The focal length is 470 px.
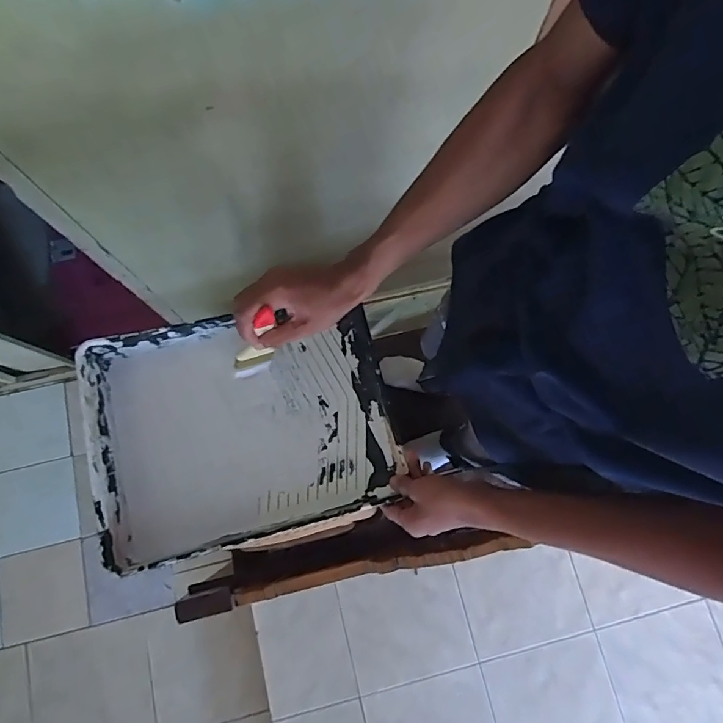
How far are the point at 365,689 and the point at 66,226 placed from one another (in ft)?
5.019

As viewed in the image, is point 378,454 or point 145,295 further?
point 145,295

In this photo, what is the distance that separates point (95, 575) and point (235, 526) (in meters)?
1.250

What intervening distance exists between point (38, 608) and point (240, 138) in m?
1.647

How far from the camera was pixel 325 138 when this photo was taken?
87.2cm

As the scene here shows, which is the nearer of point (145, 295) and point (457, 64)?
point (457, 64)

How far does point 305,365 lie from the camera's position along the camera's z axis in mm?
626

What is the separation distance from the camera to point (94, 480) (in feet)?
1.749

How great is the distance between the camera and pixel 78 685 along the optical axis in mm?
1532

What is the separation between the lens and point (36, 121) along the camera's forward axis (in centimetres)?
68.9

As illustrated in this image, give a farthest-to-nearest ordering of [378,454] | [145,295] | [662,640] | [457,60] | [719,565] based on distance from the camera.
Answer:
[662,640] → [145,295] → [457,60] → [378,454] → [719,565]

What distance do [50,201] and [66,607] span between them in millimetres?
1388

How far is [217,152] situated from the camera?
2.791 ft

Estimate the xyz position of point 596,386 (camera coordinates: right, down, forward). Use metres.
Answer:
(0.169, 0.018, 0.340)

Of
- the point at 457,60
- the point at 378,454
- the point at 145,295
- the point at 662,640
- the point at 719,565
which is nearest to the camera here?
the point at 719,565

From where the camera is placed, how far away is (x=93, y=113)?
703mm

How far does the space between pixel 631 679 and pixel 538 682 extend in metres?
0.276

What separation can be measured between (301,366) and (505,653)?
1378mm

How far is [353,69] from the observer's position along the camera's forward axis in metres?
0.744

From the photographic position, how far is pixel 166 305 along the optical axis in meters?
1.389

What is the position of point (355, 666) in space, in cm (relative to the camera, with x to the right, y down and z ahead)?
(-2.0, 96.7, 150.0)

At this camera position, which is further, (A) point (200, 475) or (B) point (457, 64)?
(B) point (457, 64)

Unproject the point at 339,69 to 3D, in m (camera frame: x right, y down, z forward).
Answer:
(-0.034, -0.457, 0.741)
